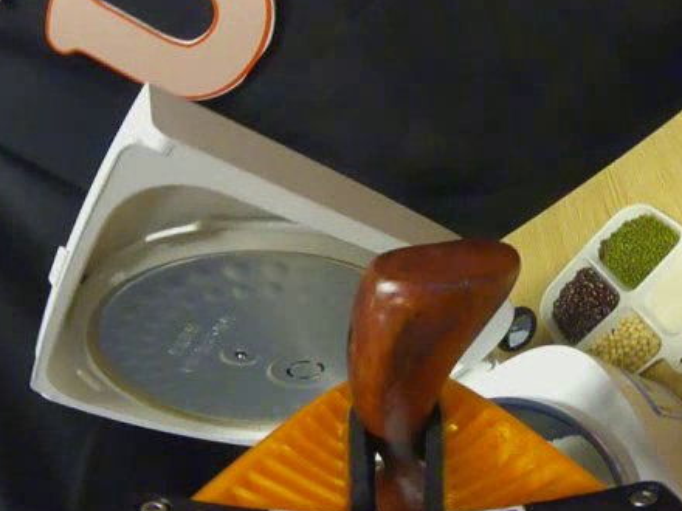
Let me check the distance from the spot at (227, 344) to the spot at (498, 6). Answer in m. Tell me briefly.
The distance is about 0.442 meters.

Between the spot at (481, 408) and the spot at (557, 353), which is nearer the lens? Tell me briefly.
I'd say the spot at (481, 408).

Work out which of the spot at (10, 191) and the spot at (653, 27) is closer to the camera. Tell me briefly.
The spot at (653, 27) is closer.

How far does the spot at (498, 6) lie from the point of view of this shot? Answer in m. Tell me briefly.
Depth: 0.427 meters.

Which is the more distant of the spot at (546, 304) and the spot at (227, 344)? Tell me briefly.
The spot at (546, 304) sits farther back.

